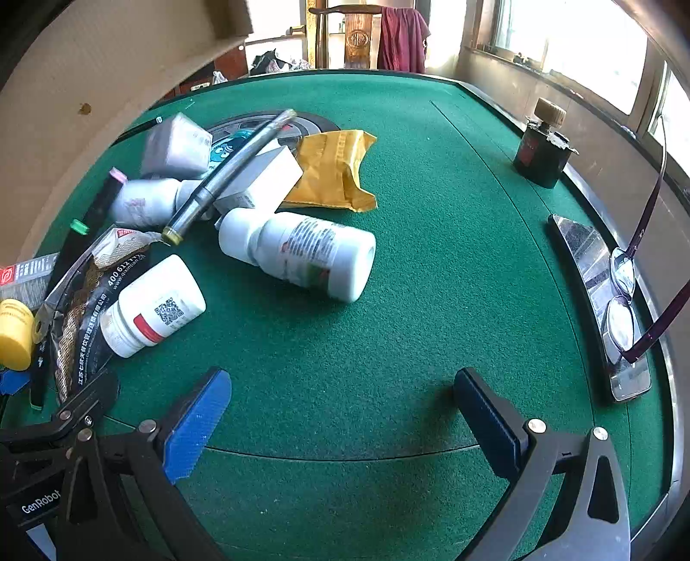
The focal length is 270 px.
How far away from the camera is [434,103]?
0.340 metres

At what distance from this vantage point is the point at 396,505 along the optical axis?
8.6 centimetres

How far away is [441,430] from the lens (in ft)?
0.350

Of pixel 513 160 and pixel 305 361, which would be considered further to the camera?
pixel 513 160

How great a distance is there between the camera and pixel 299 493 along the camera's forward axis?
0.304 feet

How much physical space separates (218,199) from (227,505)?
0.175 metres

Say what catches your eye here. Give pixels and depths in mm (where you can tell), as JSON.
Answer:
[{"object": "yellow packet", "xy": [332, 172], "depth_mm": 165}, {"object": "shiny tray", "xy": [578, 245]}, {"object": "smaller white bottle", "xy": [155, 306], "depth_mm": 108}, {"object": "large white bottle", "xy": [302, 254], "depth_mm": 120}, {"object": "grey pen", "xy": [229, 172], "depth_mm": 157}, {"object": "dark ink bottle", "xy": [544, 150], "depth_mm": 177}]

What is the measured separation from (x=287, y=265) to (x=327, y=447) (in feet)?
0.286

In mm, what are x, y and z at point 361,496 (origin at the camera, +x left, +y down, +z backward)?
(-9, 89, -91)

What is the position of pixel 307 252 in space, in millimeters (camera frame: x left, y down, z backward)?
(16, -18, -119)

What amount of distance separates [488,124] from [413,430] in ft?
1.427

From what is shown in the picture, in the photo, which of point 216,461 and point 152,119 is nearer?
point 216,461

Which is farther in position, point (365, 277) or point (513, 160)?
point (513, 160)

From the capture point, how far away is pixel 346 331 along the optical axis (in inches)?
5.35

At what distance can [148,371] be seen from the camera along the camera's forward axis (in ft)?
0.391

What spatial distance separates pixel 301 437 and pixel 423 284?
10.7cm

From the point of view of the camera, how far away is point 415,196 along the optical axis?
195 mm

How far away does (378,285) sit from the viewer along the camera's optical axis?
0.495 feet
